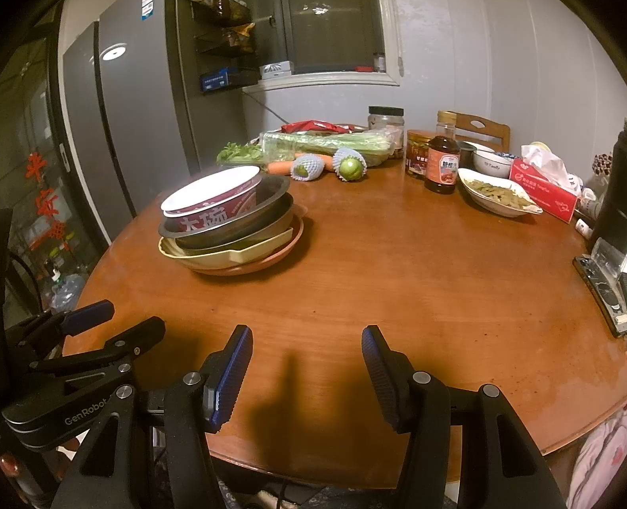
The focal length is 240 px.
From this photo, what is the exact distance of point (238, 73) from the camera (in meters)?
0.867

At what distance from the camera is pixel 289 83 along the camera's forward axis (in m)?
1.181

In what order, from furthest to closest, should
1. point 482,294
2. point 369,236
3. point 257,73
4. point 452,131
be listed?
point 257,73
point 452,131
point 369,236
point 482,294

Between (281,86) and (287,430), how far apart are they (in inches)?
61.08

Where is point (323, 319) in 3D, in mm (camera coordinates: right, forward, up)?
(9, 200, -55)

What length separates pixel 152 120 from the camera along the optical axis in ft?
2.427

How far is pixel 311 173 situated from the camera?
17.40 inches

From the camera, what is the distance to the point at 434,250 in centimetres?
26.6

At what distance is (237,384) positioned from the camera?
8.4 cm

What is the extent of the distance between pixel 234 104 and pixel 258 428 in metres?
1.494

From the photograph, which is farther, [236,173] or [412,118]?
[412,118]

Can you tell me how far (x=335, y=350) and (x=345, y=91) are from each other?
1.442 metres

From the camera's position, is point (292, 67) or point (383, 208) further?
point (292, 67)

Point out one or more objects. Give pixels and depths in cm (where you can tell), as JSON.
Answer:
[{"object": "red tissue box", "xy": [546, 190]}, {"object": "dark sauce bottle", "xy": [443, 162], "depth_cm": 36.1}]

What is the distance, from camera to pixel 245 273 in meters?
0.253

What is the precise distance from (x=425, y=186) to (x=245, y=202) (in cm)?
35.3

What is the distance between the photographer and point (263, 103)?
1267 mm

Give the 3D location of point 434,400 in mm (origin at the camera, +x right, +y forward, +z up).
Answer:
(39, 60, -46)
